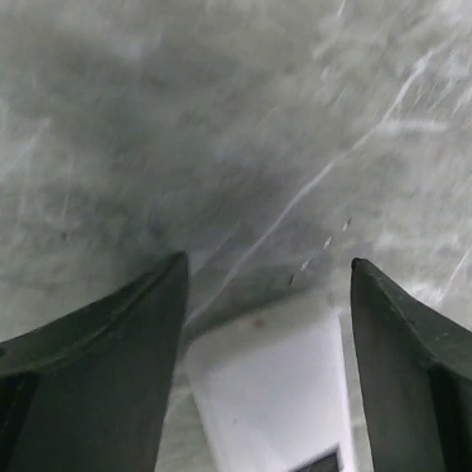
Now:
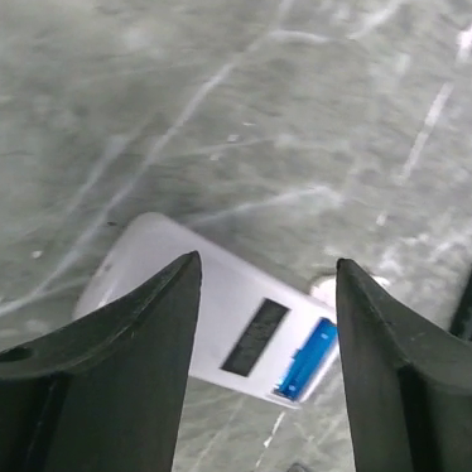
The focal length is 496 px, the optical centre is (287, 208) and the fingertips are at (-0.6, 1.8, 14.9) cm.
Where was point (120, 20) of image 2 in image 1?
[208, 129]
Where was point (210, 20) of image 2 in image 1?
[312, 118]
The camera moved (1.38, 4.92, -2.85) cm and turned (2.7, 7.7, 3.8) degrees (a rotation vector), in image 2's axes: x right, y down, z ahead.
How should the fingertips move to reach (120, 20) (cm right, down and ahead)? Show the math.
Match in image 1: (208, 129)
Lens distortion: small
With the camera's turn undone = (208, 129) rotated by (-2.7, -7.7, -3.8) degrees = (134, 158)
Shift in y = 158 − 20 = 138 px
Pixels from centre = 158 − 208 = -50 px
Depth = (focal length × move down − pixels from centre × move ahead) ÷ shift = (496 × 4.92 − (-50) × (-2.85)) ÷ 138 = (2440.32 − 142.5) ÷ 138 = 2297.82 ÷ 138 = 16.7 cm
Right of the camera = (x − centre x) × depth ÷ focal length = (120 − 287) × 16.7 ÷ 496 = -5.6 cm
Down from the camera = (y − centre y) × depth ÷ focal length = (20 − 208) × 16.7 ÷ 496 = -6.3 cm
From the fingertips = (right, down, depth) − fingertips = (-5.6, -6.3, 16.7) − (-0.6, 1.8, 14.9) = (-5.0, -8.1, 1.8) cm
Is that point where the fingertips would close? no
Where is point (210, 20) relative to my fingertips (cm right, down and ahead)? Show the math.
Match in image 1: (312, 118)
Lens distortion: small
With the camera's turn undone = (312, 118) rotated by (-2.7, -7.7, -3.8) degrees = (240, 142)
Shift in y = 142 − 20 = 122 px
Pixels from centre = 142 − 208 = -66 px
Depth = (focal length × move down − pixels from centre × move ahead) ÷ shift = (496 × 4.92 − (-66) × (-2.85)) ÷ 122 = (2440.32 − 188.1) ÷ 122 = 2252.22 ÷ 122 = 18.5 cm
Right of the camera = (x − centre x) × depth ÷ focal length = (210 − 287) × 18.5 ÷ 496 = -2.9 cm
Down from the camera = (y − centre y) × depth ÷ focal length = (20 − 208) × 18.5 ÷ 496 = -7.0 cm
From the fingertips = (right, down, depth) − fingertips = (-2.9, -7.0, 18.5) − (-0.6, 1.8, 14.9) = (-2.3, -8.8, 3.6) cm
Is that point where the fingertips would close? no
